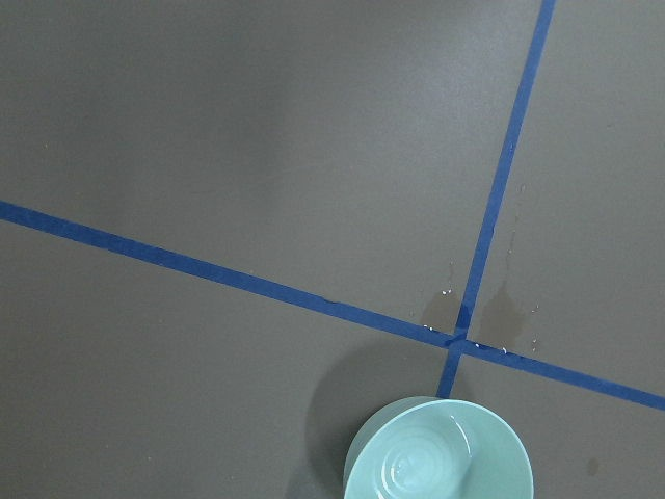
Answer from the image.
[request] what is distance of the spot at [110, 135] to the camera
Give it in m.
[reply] 0.285
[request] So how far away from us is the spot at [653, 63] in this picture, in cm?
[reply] 36.0
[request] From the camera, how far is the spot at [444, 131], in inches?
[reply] 12.9
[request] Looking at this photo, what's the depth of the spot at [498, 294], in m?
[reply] 0.338
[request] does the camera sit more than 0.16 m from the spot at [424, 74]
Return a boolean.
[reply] True
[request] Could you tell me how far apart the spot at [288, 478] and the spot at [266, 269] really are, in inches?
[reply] 5.3
